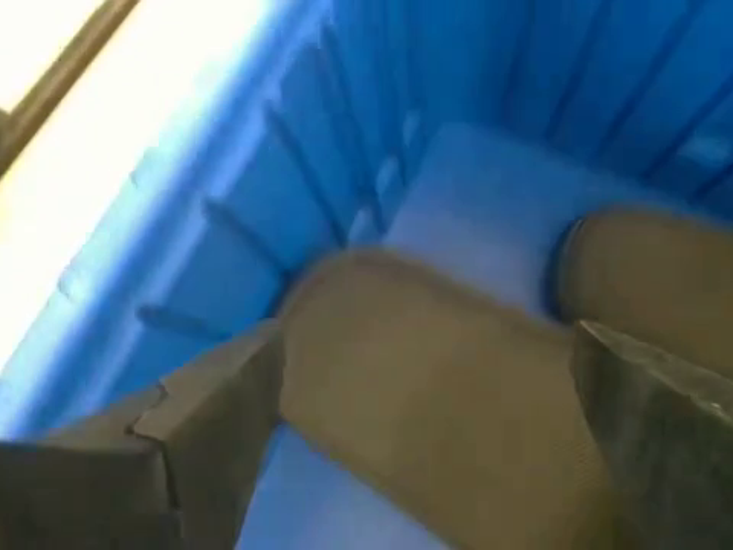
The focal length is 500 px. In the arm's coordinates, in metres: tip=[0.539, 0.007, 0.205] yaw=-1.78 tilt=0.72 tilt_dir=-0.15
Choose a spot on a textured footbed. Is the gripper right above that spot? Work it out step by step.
Textured footbed: at (431, 394)
Going straight down, the gripper lands at: (414, 411)
Error right in the image ≈ 0.009 m
Error up in the image ≈ 0.008 m
Image right, in the arm's axes = (cos(yaw), sin(yaw)) = (cos(-1.78), sin(-1.78)) = (-0.208, -0.978)
Image up, in the arm's axes = (-sin(yaw), cos(yaw)) = (0.978, -0.208)
Move = error right · image right + error up · image up = 0.009 · (-0.208, -0.978) + 0.008 · (0.978, -0.208) = (0.006, -0.010) m
Target = tip + move = (0.539, 0.007) + (0.006, -0.010) = (0.545, -0.003) m
Length of the move = √(0.006² + (-0.010)²) = 0.012 m
Lined up (within 0.02 m)? 0.012 < 0.02, so yes
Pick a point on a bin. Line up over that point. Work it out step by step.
Bin: at (425, 129)
Going straight down, the gripper lands at: (414, 411)
Error right in the image ≈ 0.012 m
Error up in the image ≈ 0.173 m
Image right, in the arm's axes = (cos(yaw), sin(yaw)) = (cos(-1.78), sin(-1.78)) = (-0.208, -0.978)
Image up, in the arm's axes = (-sin(yaw), cos(yaw)) = (0.978, -0.208)
Move = error right · image right + error up · image up = 0.012 · (-0.208, -0.978) + 0.173 · (0.978, -0.208) = (0.167, -0.048) m
Target = tip + move = (0.539, 0.007) + (0.167, -0.048) = (0.706, -0.041) m
Length of the move = √(0.167² + (-0.048)²) = 0.174 m
Lined up before moving (within 0.02 m)? 0.174 ≥ 0.02, so no
